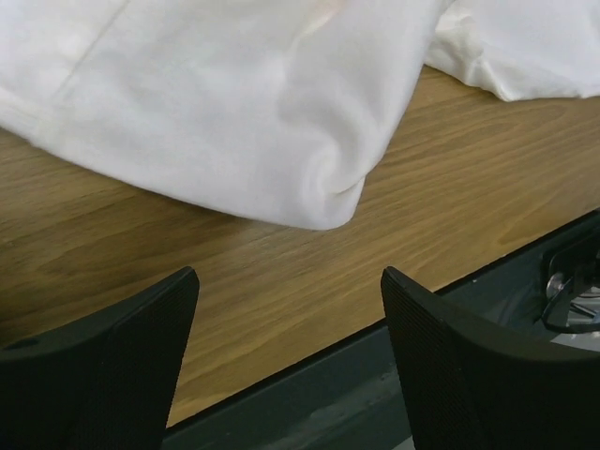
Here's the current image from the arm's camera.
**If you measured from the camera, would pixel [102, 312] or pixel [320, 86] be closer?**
Pixel [102, 312].

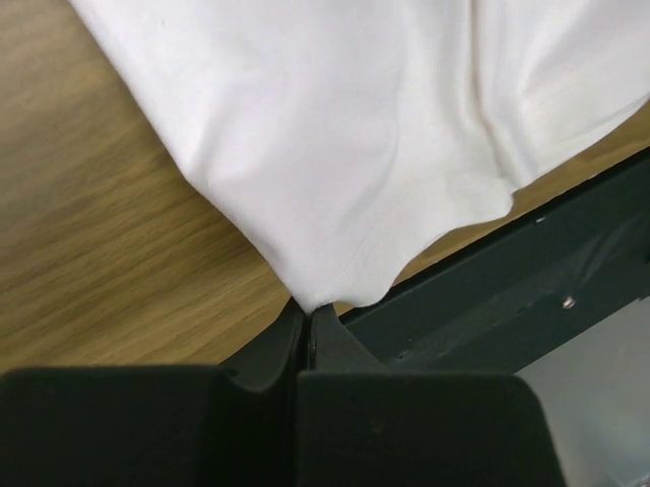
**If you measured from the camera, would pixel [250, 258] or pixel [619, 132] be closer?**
Pixel [250, 258].

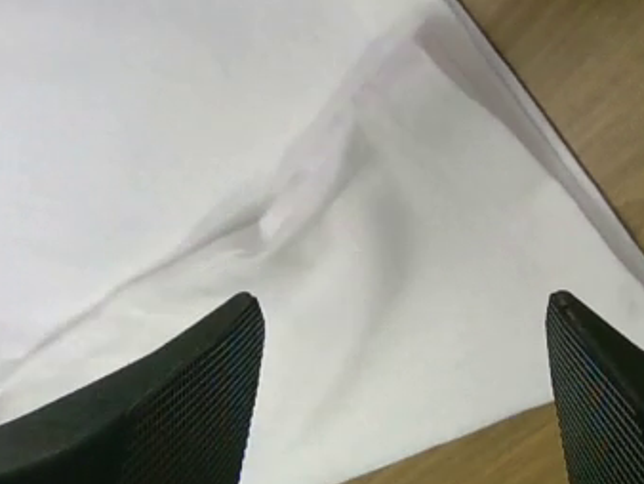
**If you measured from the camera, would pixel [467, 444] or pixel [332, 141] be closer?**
Pixel [332, 141].

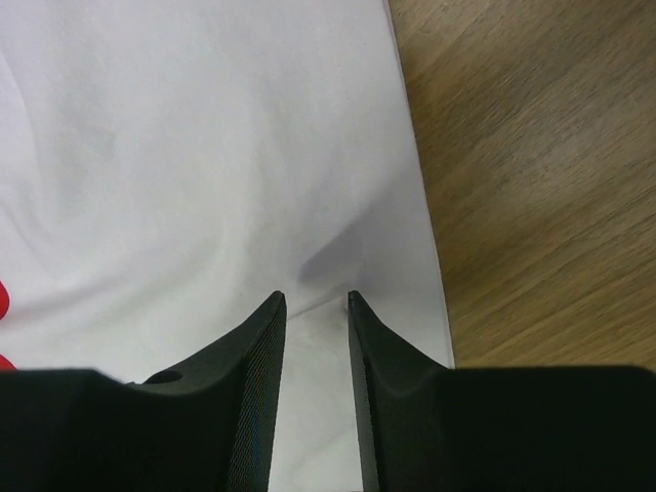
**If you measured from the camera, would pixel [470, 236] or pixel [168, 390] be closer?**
Pixel [168, 390].

